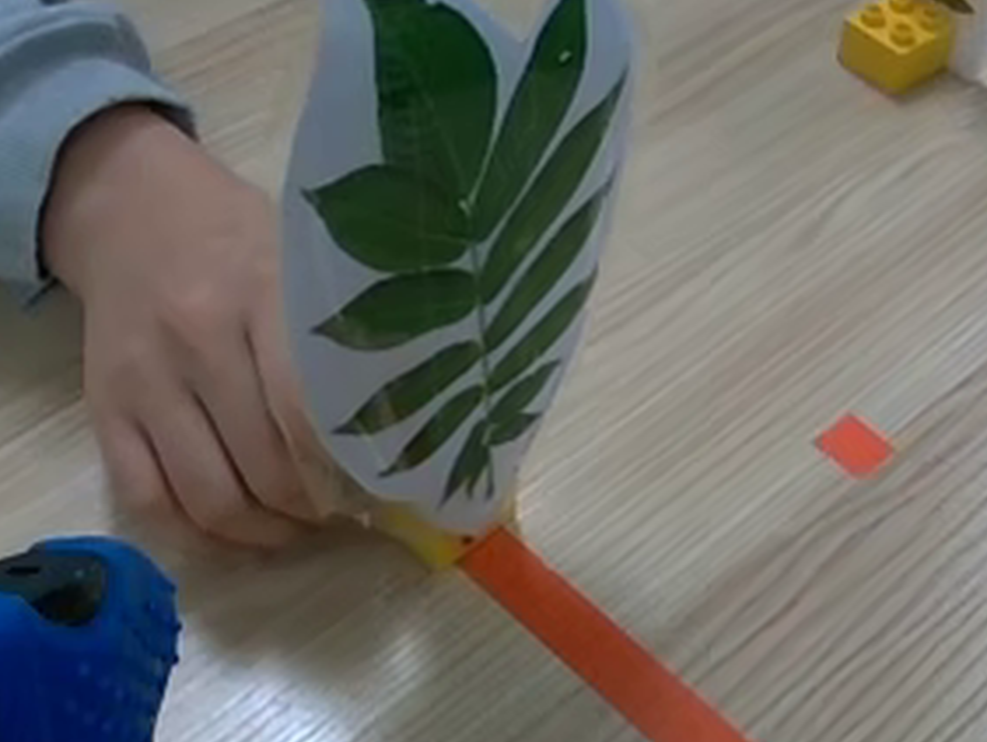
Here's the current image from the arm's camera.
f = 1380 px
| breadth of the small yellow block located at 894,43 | 4 cm |
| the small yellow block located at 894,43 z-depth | 54 cm |
